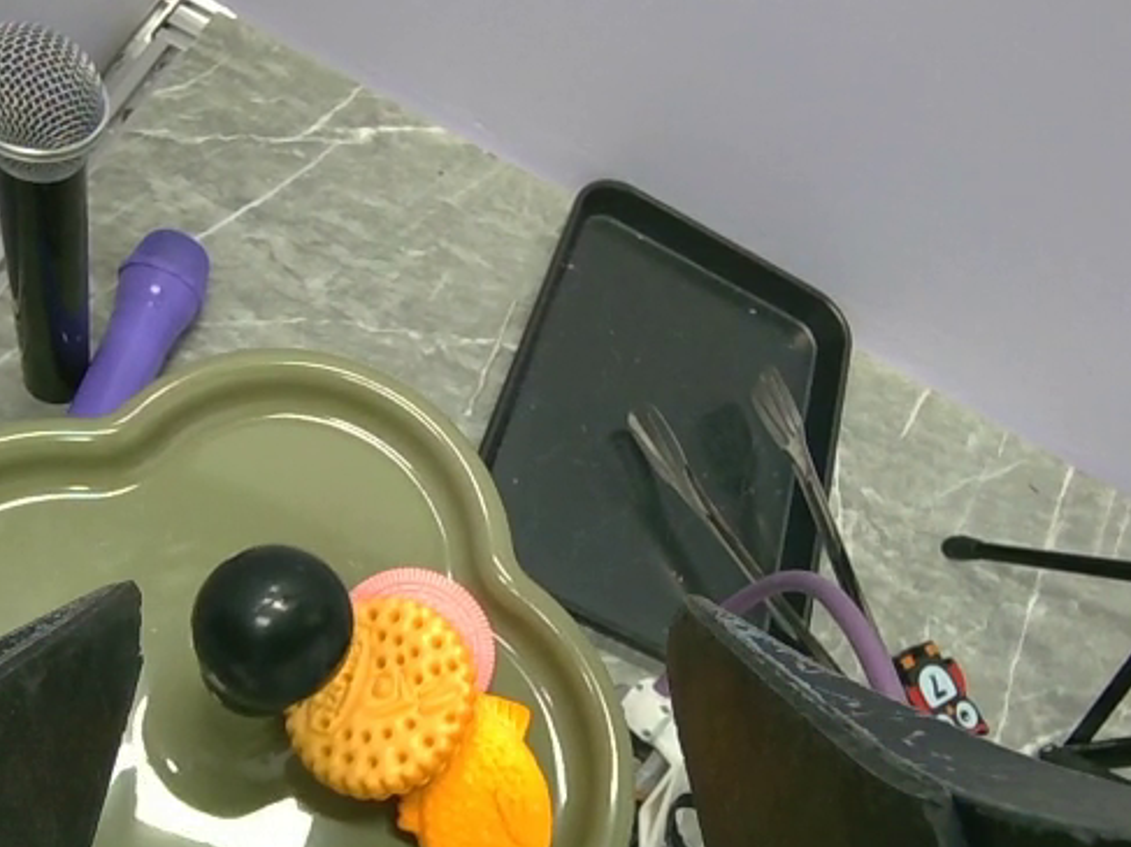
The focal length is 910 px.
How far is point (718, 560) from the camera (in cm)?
60.6
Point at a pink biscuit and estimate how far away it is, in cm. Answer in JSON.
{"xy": [412, 583], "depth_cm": 24.3}
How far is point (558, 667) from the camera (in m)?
0.25
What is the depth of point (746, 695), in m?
0.11
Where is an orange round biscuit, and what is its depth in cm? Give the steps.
Pixel: (391, 715)
Opposite edges: (334, 787), (444, 618)
Size in the image = sqrt((444 - 334)^2 + (787 - 618)^2) = 202 px
Actual size: about 4.6 cm
Depth = focal length * actual size / size in the image = 910 * 4.6 / 202 = 20.7 cm
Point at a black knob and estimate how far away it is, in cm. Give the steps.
Pixel: (272, 611)
Opposite edges: (201, 664), (344, 587)
Size in the image = sqrt((344 - 201)^2 + (664 - 587)^2) = 162 px
Actual size: about 2.9 cm
Depth = focal length * actual size / size in the image = 910 * 2.9 / 162 = 16.3 cm
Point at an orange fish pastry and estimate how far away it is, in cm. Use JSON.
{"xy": [479, 820], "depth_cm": 21.3}
